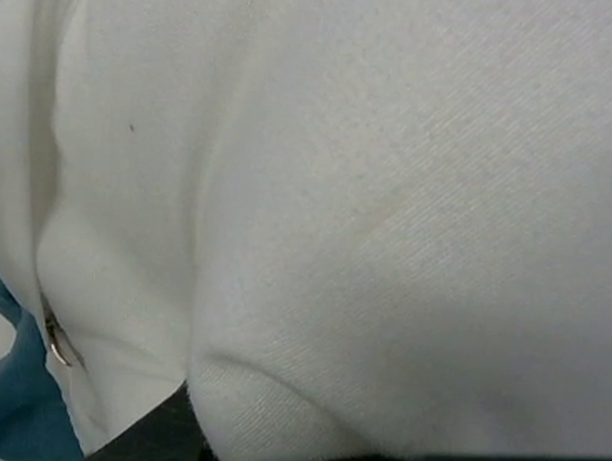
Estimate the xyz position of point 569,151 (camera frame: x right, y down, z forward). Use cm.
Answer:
(3.9, -1.1, 10.0)

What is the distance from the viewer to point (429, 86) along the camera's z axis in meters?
0.102

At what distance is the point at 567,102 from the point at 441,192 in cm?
2.3

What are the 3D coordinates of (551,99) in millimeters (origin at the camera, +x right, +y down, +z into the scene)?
(36, -19, 100)

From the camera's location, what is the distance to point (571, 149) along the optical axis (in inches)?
3.94

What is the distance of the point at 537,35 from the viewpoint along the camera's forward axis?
10.1 centimetres

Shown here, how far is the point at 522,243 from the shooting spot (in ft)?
0.327

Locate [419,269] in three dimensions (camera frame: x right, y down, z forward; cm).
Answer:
(1.6, 0.6, 9.9)

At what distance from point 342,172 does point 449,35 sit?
0.086 ft

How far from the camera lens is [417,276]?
99 mm

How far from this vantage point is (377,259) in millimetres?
99

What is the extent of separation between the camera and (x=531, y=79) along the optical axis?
0.330 ft

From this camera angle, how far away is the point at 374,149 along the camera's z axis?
0.102m

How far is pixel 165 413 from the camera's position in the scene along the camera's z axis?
0.318 feet
